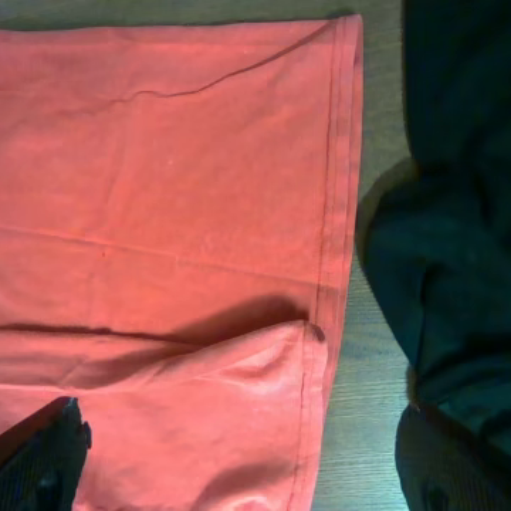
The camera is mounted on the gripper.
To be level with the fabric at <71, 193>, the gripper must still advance 24.9 centimetres.
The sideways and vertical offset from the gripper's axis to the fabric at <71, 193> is 12.4 centimetres to the left and 2.8 centimetres down.
